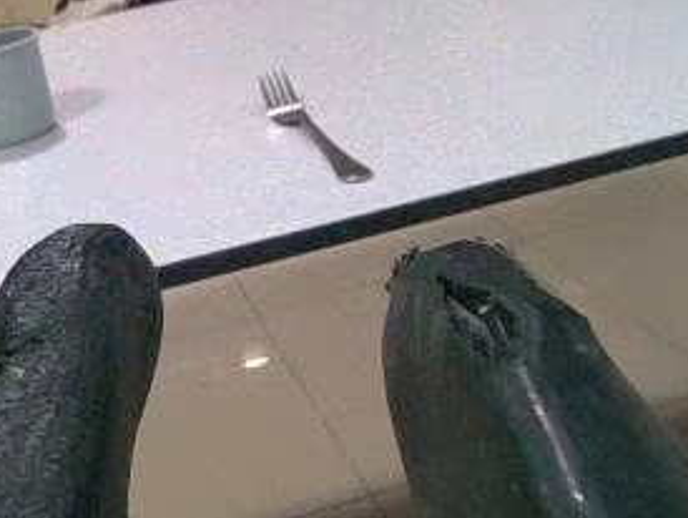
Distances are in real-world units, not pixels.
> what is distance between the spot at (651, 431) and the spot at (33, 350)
approx. 42 mm
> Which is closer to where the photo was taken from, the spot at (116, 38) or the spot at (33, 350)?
the spot at (33, 350)
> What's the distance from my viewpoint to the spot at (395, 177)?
approx. 583 mm
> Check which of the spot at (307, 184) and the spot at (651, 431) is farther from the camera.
the spot at (307, 184)
